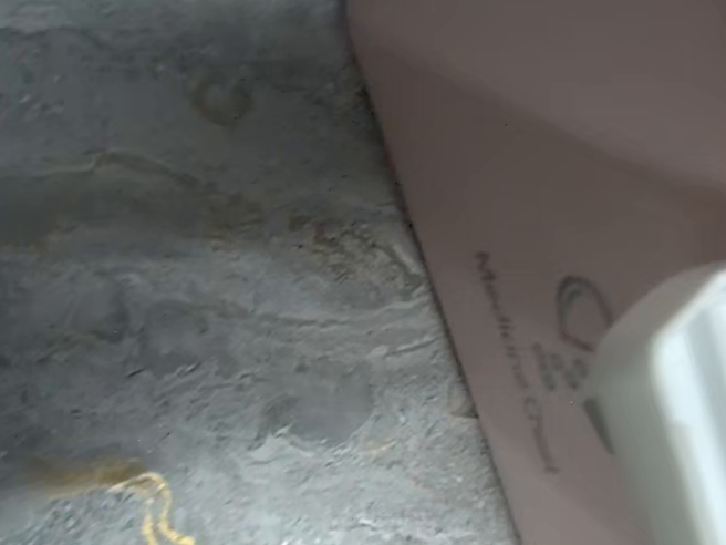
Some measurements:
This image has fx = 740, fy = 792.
**How far does the surface at (x=21, y=512) lie from the point of view of this shot in centimetres?**
16.7 cm

**How far away does the surface at (x=458, y=346) sit from the point where this was shot in centimetres?**
20.6 cm

**What's the range from the camera to the surface at (x=267, y=33) in centimetres?**
19.8 cm

**Determine whether the surface at (x=292, y=363) is located at a distance greater than 40 cm from the camera.**
no

**What depth would a depth sensor at the camera report for the surface at (x=18, y=500) in centimetres?**
16.7 cm

**Estimate the distance between the camera and the surface at (x=70, y=70). (in centimetres)**
17.9 cm

**What's the depth to the surface at (x=126, y=332) in centimetres?**
17.9 cm

**Could you work out the distance between the surface at (x=126, y=332) and the surface at (x=21, y=512) in centimetres?**
4.5 cm

